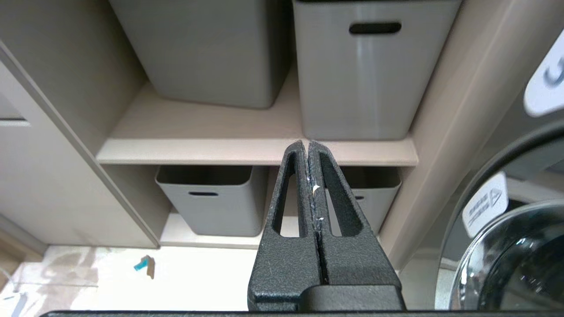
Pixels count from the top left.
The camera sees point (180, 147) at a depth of 67 centimeters.
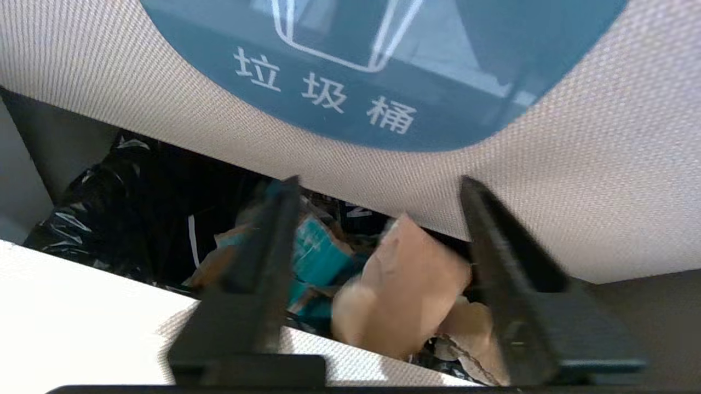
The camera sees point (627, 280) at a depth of 19 centimeters.
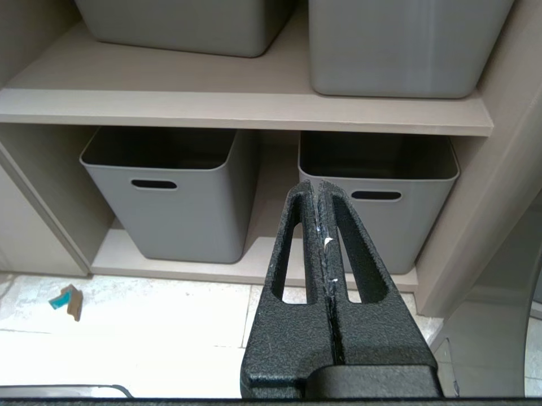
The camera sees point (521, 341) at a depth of 38 centimeters.
